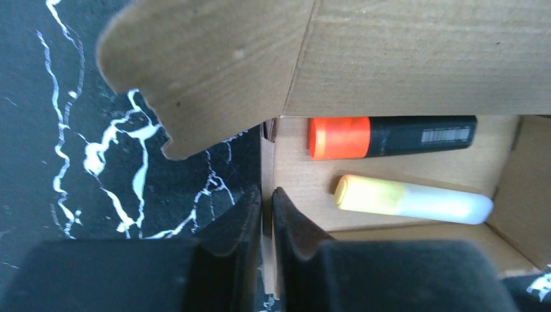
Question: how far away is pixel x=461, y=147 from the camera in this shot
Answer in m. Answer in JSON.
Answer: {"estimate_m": 0.179}

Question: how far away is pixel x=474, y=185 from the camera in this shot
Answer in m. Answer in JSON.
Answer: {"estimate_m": 0.202}

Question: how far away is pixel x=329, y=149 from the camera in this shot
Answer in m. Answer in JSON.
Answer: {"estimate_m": 0.163}

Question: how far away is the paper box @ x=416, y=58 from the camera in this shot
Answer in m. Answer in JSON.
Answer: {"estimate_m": 0.089}

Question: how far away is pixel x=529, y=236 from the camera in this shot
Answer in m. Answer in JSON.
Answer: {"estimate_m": 0.188}

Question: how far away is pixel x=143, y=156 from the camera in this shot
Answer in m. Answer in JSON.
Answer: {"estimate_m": 0.169}

